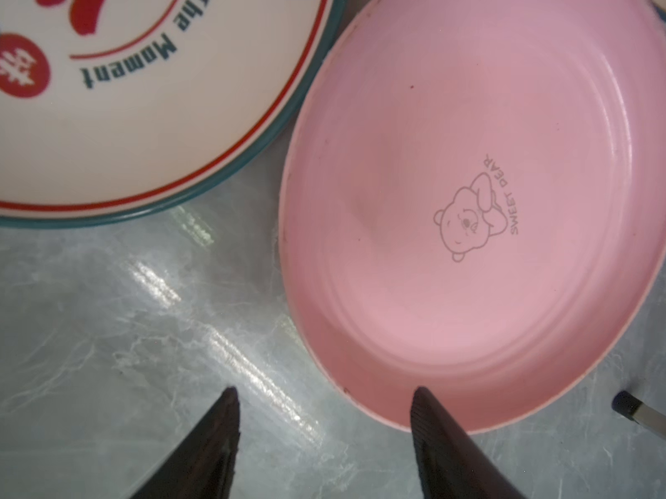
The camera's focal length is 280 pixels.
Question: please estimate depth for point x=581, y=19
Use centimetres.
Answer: 13.3 centimeters.

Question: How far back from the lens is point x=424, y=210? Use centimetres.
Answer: 14.3 centimeters.

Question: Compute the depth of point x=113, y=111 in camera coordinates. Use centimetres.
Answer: 10.2 centimeters.

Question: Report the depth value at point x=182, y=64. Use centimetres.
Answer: 10.4 centimeters.

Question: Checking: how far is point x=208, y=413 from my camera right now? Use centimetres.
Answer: 7.9 centimeters.

